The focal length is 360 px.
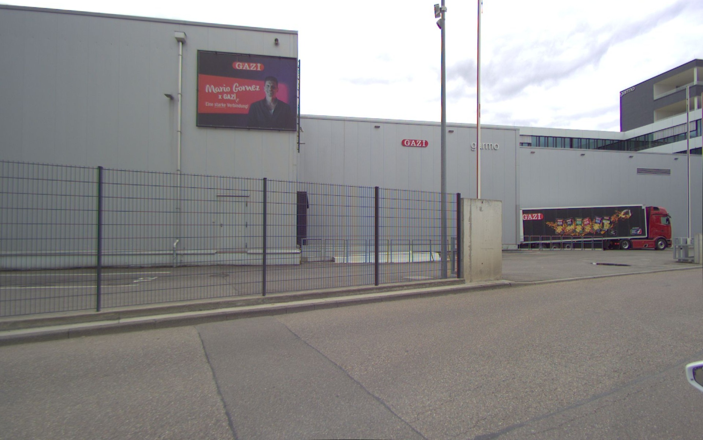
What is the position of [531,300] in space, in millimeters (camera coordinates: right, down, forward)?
(3596, 1506, 7303)

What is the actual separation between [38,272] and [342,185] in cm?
1849

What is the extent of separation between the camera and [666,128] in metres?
49.0

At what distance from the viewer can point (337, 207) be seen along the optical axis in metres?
27.0

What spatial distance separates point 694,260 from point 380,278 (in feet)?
54.6

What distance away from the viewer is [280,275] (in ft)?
34.1

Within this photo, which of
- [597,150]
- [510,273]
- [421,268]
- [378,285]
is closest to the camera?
[378,285]

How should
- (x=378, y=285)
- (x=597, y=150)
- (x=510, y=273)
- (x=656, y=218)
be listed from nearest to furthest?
1. (x=378, y=285)
2. (x=510, y=273)
3. (x=656, y=218)
4. (x=597, y=150)

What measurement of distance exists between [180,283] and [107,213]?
752cm

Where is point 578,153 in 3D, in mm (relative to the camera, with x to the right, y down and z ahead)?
(22702, -6690, 36505)

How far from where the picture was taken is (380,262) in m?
15.1

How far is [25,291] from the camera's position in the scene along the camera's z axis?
8.06 m

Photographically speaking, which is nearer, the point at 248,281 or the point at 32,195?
the point at 248,281

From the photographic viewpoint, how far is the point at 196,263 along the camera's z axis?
1395 centimetres

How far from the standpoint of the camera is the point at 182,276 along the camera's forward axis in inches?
432

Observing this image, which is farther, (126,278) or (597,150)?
(597,150)

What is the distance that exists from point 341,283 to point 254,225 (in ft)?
24.9

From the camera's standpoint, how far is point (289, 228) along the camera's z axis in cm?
1510

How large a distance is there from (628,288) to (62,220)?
18.5 metres

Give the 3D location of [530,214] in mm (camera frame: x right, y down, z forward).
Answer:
(15176, -663, 31083)

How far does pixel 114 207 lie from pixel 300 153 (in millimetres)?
14325

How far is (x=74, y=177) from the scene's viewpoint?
544 inches

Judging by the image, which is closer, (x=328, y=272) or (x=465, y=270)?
(x=465, y=270)
